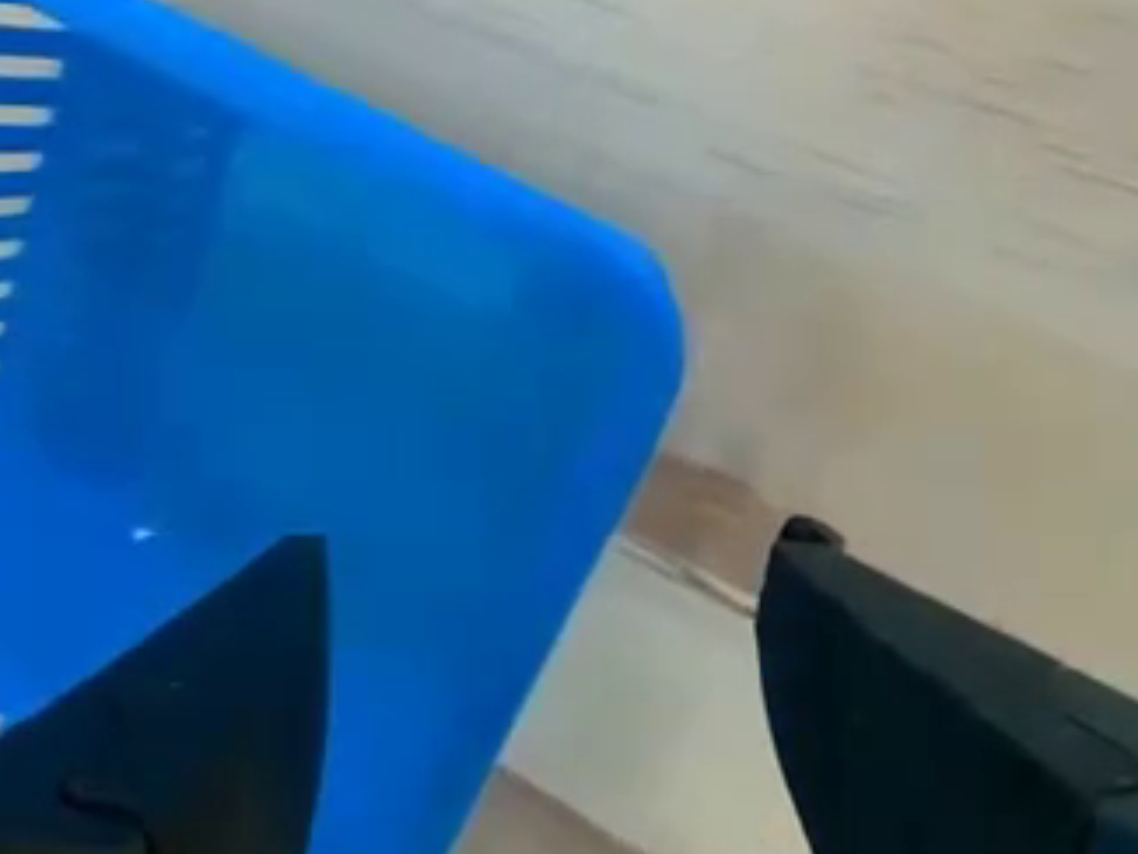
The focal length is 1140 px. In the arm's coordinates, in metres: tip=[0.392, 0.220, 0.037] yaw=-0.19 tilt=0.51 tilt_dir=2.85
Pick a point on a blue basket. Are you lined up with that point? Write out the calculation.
Blue basket: at (92, 316)
Where the gripper would land: (687, 448)
Gap right in the image ≈ -0.092 m
Gap up in the image ≈ 0.008 m
Image right, in the arm's axes = (cos(yaw), sin(yaw)) = (cos(-0.19), sin(-0.19)) = (0.982, -0.189)
Image up, in the arm's axes = (-sin(yaw), cos(yaw)) = (0.189, 0.982)
Move = gap right * image right + gap up * image up = -0.092 * (0.982, -0.189) + 0.008 * (0.189, 0.982) = (-0.089, 0.025) m
Goal = tip + move = (0.392, 0.220) + (-0.089, 0.025) = (0.303, 0.245) m
Distance to move = sqrt((-0.089)^2 + 0.025^2) = 0.092 m
Lined up (within 0.02 m)? 0.092 >= 0.02, so no
